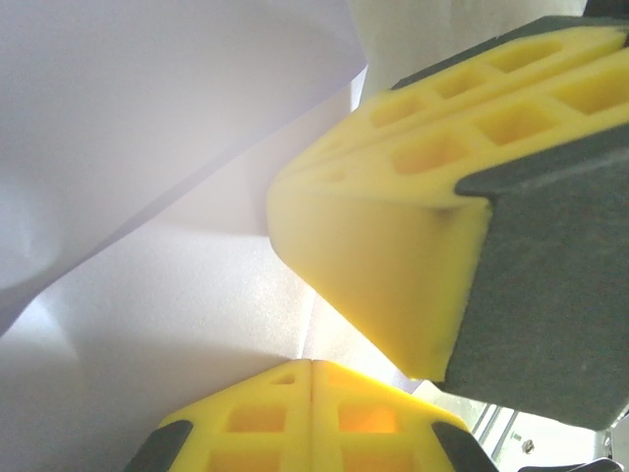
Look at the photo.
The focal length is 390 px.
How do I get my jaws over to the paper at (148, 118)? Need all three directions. 25 millimeters to the left, 63 millimeters up, 8 millimeters back
